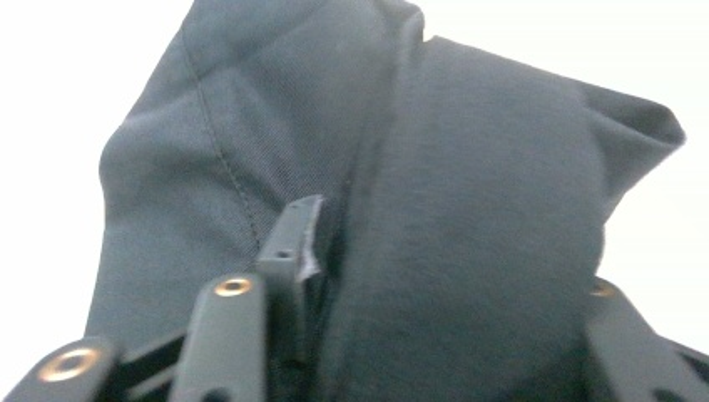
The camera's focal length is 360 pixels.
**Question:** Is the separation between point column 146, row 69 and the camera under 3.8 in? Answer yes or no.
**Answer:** no

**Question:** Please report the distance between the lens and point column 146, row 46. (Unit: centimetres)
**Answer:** I'd say 17 cm.

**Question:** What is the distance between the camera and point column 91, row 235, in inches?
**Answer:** It's 6 in away.

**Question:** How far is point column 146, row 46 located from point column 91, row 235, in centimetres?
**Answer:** They're about 9 cm apart.

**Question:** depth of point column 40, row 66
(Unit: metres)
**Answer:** Around 0.17 m.

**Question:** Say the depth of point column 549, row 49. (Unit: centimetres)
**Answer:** That's 17 cm.

